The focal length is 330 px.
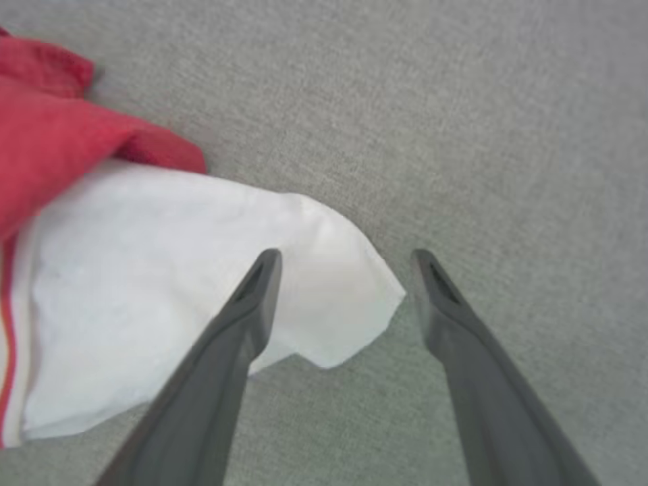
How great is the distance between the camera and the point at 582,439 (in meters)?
0.131

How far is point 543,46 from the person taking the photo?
14.1 cm

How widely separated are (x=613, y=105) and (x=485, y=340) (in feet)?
0.488

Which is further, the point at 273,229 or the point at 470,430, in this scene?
the point at 273,229

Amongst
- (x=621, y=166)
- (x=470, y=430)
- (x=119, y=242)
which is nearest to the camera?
(x=470, y=430)

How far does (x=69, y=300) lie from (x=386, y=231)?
11.7 centimetres

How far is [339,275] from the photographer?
121mm

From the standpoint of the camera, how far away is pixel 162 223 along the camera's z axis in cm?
11.6

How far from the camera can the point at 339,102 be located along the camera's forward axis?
13.3cm

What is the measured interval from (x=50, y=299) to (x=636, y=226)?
23.9 centimetres

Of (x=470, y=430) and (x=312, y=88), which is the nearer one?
(x=470, y=430)

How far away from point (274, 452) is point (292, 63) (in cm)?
15.4

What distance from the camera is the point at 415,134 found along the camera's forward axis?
0.133 m

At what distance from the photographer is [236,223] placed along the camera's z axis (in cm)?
11.8

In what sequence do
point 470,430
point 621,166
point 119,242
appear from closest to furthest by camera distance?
point 470,430 → point 119,242 → point 621,166

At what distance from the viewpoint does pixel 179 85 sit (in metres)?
0.131

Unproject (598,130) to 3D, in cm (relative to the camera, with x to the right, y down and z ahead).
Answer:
(12.5, -5.1, 13.9)

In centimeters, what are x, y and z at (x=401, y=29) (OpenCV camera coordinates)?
(3.3, -9.2, 13.7)

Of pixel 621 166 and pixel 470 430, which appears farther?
pixel 621 166

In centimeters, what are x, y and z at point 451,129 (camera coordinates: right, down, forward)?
(5.4, -4.8, 13.4)

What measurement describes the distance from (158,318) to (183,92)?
0.087m

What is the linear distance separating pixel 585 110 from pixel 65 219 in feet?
0.703

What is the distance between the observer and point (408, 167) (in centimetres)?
13.2
